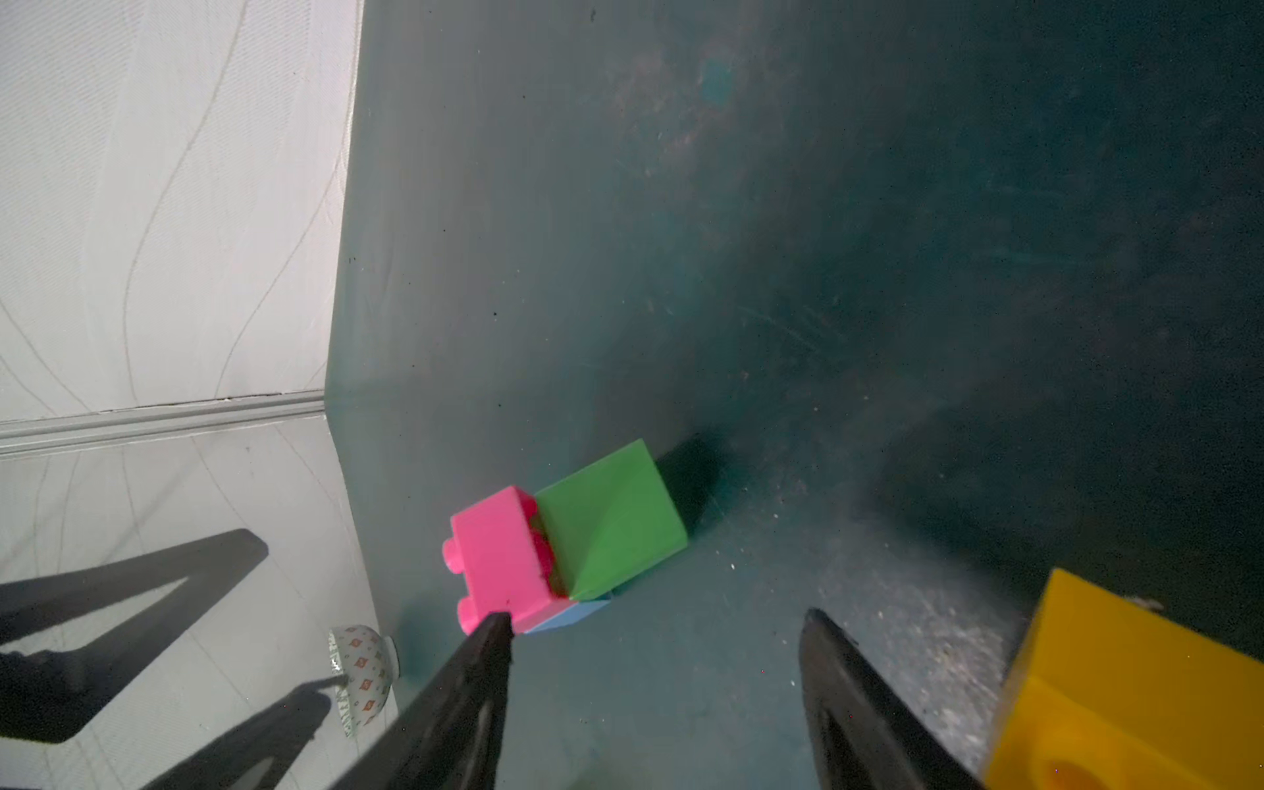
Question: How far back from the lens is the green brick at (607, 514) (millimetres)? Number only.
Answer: 136

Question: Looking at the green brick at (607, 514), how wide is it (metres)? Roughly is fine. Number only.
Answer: 0.04

